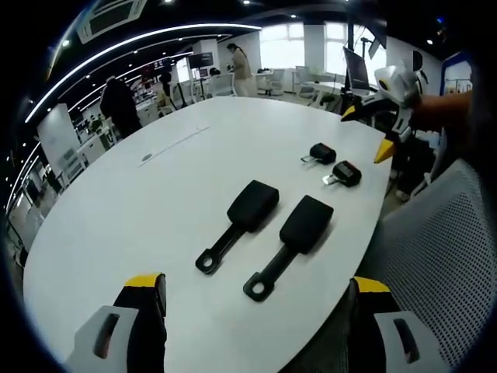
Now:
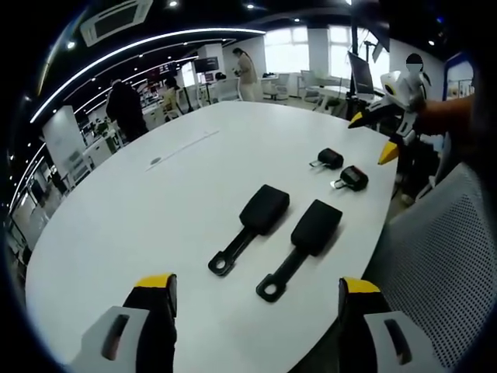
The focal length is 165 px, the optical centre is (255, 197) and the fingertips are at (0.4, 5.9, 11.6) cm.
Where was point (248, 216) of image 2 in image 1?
[235, 212]
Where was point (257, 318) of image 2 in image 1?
[245, 316]
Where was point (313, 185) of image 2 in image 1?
[304, 180]
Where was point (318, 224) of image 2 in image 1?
[308, 221]
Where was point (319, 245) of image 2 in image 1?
[309, 243]
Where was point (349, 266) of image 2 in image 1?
[340, 265]
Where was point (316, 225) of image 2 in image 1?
[306, 222]
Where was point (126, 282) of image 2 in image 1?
[118, 281]
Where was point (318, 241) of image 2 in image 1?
[307, 238]
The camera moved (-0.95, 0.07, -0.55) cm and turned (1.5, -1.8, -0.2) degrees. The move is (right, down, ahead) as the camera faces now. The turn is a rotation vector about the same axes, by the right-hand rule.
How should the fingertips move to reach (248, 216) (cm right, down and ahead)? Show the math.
Match in image 1: (235, 212)
Lens distortion: small
Without the rotation = (235, 212) rotated by (-1.5, 1.8, 0.2) degrees = (240, 216)
Shift in x = 240 - 248 = -8 px, too small to triangulate
Depth ≈ 23.2 cm
Right of the camera = (x - centre x) * depth / focal length = (248 - 255) * 23.2 / 165 = -1.0 cm
Down from the camera = (y - centre y) * depth / focal length = (216 - 197) * 23.2 / 165 = 2.7 cm
Offset = (right, down, depth) - fingertips = (-1.0, 2.7, 23.2) - (0.4, 5.9, 11.6) = (-1.4, -3.2, 11.6) cm
Would closing now pinch that exact spot? no
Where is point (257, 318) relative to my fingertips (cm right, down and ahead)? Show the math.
Match in image 1: (245, 316)
Lens distortion: too large to triangulate
Depth ≈ 15.3 cm
Right of the camera ≈ 0.3 cm
Down from the camera ≈ 13.9 cm
Offset = (right, down, depth) - fingertips = (0.3, 13.9, 15.3) - (0.4, 5.9, 11.6) = (-0.1, 8.0, 3.7) cm
Would closing now pinch that exact spot? no
